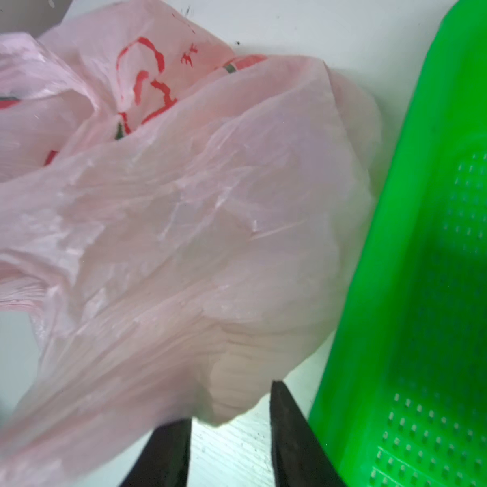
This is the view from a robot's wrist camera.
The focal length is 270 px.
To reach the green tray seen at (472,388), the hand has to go right.
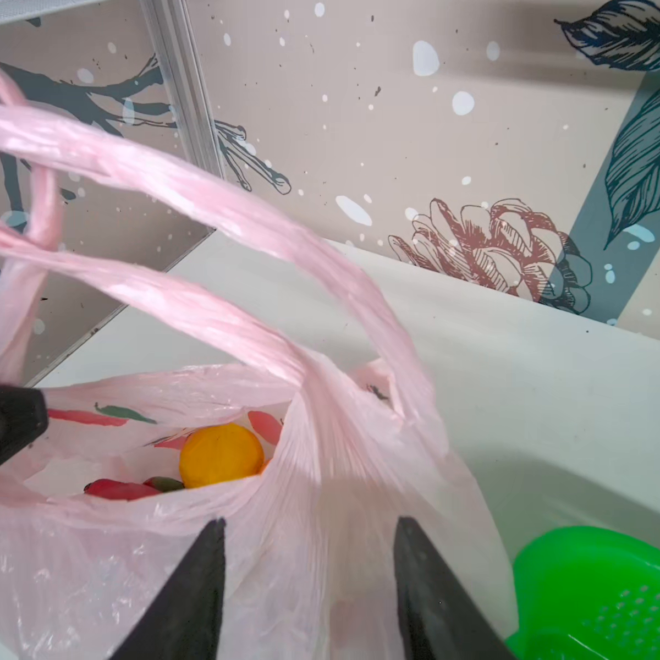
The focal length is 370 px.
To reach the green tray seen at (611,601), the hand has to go right.
